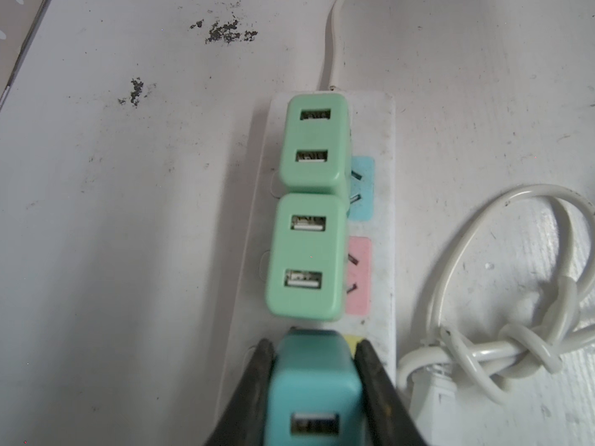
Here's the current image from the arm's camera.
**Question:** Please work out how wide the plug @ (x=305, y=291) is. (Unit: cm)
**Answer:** It measures about 2.6cm.

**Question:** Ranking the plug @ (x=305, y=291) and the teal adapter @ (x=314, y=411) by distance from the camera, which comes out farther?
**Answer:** The plug sits farther back.

